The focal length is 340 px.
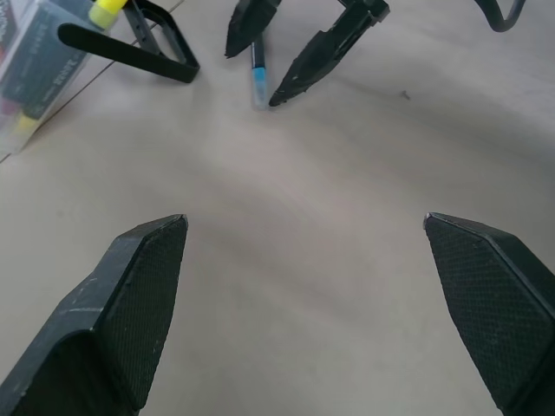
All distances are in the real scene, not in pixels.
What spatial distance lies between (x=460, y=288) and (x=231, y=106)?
0.189 m

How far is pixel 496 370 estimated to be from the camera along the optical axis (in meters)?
0.069

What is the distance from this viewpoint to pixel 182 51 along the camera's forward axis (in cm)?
25.0

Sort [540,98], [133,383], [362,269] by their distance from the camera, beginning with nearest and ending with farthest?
[133,383]
[362,269]
[540,98]

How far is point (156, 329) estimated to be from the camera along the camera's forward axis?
0.076 m

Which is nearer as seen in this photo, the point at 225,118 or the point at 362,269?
the point at 362,269

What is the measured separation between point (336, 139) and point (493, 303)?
0.516 feet

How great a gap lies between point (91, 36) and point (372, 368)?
22.8 centimetres

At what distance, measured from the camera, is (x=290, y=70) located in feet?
0.699

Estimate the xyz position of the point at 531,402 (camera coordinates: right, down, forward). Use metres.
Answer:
(0.046, 0.035, 0.061)

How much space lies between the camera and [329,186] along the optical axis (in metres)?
0.201

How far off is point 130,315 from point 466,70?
0.251 m

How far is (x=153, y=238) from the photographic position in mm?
77

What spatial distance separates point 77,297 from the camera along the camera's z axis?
0.200 feet

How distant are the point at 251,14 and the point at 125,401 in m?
0.217

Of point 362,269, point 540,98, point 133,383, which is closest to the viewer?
point 133,383

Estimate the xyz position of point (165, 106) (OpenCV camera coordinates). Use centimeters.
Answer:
(-7.8, -7.2, 23.7)

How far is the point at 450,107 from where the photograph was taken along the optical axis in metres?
0.216

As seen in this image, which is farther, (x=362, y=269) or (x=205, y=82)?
(x=205, y=82)

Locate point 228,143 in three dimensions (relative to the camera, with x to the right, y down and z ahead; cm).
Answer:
(-3.1, -4.2, 22.0)

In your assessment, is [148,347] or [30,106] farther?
[30,106]

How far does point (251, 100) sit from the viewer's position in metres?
0.233

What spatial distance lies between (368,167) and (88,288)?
0.561ft
